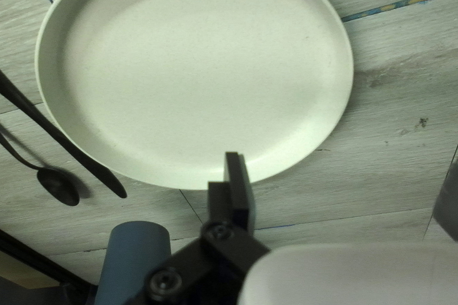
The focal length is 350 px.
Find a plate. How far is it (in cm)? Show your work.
Pixel: (187, 77)
Endpoints: (40, 91), (349, 91)
Size in the image = 349 - 40 = 309 px
Real size ≈ 25.0 cm
Depth = focal length × real size / size in the image = 350 × 25.0 / 309 = 28.3 cm
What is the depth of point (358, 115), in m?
0.332
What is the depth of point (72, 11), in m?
0.244
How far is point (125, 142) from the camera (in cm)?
36.4
